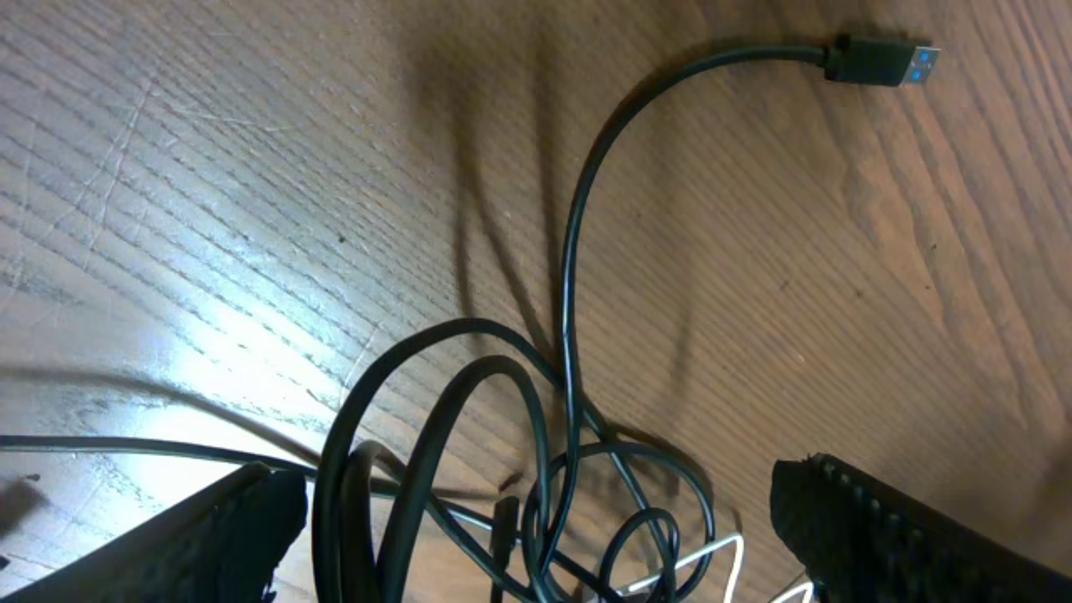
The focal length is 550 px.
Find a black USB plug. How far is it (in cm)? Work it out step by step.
Position in the image: (868, 61)
Edge pixels: (879, 84), (883, 39)
Span in the image = sqrt((883 - 879)**2 + (84 - 39)**2) = 45 px
True span ~ 1.5 cm
Depth = focal length * true span / span in the image = 550 * 1.5 / 45 = 18.3 cm
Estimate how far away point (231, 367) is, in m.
0.177
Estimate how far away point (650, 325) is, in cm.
21.0
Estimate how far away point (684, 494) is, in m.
0.251
